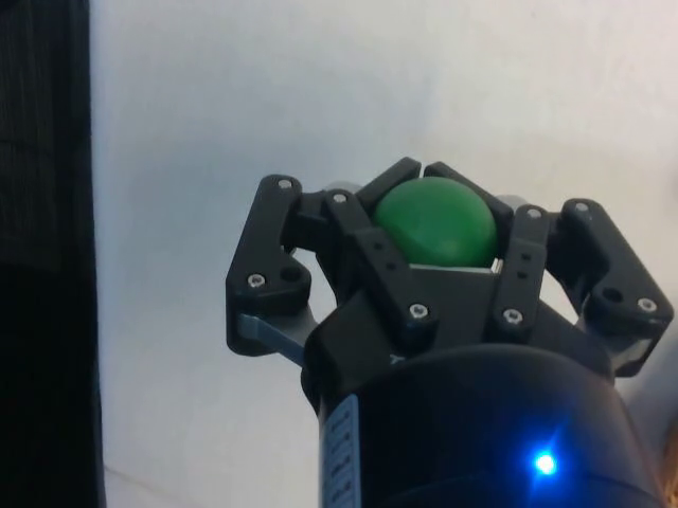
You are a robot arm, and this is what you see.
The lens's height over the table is 0.300 m.
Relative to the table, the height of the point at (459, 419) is 0.232 m.
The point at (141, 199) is 0.000 m above the table.
